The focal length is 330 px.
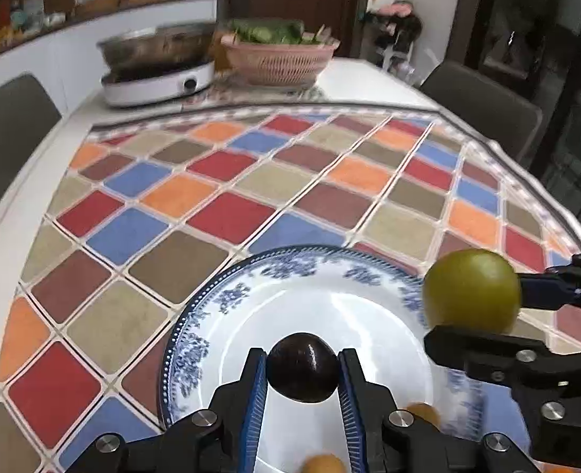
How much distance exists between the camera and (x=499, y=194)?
402 mm

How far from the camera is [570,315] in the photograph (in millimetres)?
244

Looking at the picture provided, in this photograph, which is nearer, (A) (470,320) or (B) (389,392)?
(B) (389,392)

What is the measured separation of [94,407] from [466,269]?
0.765 feet

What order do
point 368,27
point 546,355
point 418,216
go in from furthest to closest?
1. point 368,27
2. point 418,216
3. point 546,355

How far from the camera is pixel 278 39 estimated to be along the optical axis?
0.660 meters

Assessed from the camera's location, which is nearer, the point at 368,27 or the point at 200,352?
the point at 200,352

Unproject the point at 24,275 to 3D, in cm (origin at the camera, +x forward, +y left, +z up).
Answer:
(24.3, 26.8, -2.8)

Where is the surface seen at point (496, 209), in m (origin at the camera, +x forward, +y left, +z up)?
(0.369, -0.272, 0.043)

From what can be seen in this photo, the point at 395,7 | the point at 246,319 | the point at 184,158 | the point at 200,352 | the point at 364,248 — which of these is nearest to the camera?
the point at 200,352

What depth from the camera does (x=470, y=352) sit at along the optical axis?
0.337 ft

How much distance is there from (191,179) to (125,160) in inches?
4.85

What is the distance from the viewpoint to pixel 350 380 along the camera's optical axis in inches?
3.74

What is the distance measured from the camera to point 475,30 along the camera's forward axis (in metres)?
1.335

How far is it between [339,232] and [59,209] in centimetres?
32.6

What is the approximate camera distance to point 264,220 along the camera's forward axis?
1.024 ft

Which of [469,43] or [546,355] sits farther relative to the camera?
[469,43]

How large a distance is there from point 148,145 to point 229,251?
10.30 inches

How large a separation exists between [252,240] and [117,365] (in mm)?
157

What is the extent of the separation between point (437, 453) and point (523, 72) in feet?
9.280

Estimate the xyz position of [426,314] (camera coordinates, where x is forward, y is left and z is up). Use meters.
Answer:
(0.138, -0.063, -0.035)

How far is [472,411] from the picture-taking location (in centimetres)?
16.5

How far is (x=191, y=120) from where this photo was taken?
1.642ft
